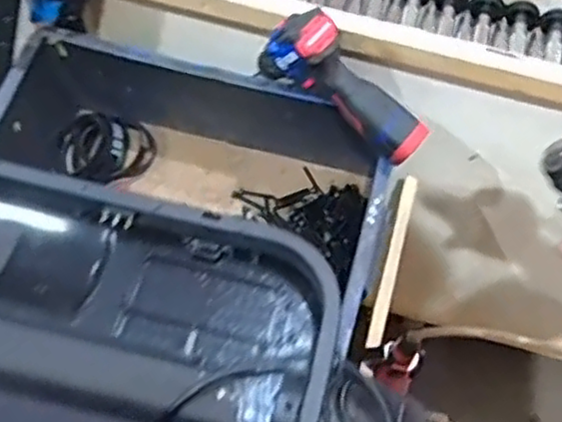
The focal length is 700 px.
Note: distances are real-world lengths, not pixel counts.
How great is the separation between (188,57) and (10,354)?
457mm

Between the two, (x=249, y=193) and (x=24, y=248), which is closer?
(x=24, y=248)

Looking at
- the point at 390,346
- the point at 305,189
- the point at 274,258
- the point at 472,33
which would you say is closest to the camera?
the point at 274,258

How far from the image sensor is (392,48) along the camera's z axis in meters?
0.795

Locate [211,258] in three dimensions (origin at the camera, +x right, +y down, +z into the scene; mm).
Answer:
(-60, 41, 608)

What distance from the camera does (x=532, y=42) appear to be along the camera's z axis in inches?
50.78

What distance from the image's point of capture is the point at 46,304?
1.947ft

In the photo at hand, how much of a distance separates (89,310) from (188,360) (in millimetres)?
94

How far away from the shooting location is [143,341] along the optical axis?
57.2 cm

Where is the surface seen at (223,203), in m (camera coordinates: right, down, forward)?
(-0.079, -0.011, 0.965)

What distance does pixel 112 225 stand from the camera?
597 millimetres

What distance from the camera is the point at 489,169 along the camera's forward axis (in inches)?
37.54

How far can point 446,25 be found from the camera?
1316mm

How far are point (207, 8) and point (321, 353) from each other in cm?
46.4

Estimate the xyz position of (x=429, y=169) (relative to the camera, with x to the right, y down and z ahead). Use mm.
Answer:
(210, -59, 981)

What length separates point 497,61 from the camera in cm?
77.5

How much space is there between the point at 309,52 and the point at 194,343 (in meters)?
0.343

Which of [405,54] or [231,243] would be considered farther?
[405,54]

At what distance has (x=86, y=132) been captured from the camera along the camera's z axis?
977 millimetres

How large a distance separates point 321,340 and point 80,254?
0.219 metres

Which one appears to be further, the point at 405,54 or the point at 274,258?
the point at 405,54

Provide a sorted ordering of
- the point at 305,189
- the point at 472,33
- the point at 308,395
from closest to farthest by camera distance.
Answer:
the point at 308,395 → the point at 305,189 → the point at 472,33

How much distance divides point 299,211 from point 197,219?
14.84 inches
